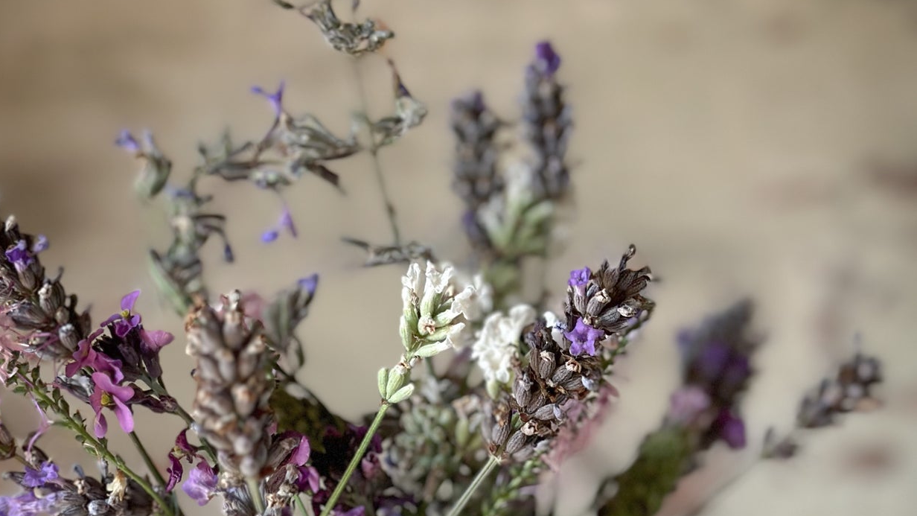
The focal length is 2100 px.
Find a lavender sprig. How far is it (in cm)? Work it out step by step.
Position in the image: (545, 124)
Edge pixels: (542, 43), (551, 201)
Apparent span = √((551 − 542)² + (201 − 43)²) = 158 px
Physical span ≈ 3.7 cm
Distance = focal length × physical span ÷ apparent span = 2100 × 3.7 ÷ 158 = 49.2 cm
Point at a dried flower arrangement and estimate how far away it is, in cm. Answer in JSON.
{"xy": [276, 435], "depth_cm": 42.7}
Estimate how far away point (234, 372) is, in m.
0.393
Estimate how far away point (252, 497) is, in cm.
42.2
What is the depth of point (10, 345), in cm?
41.8
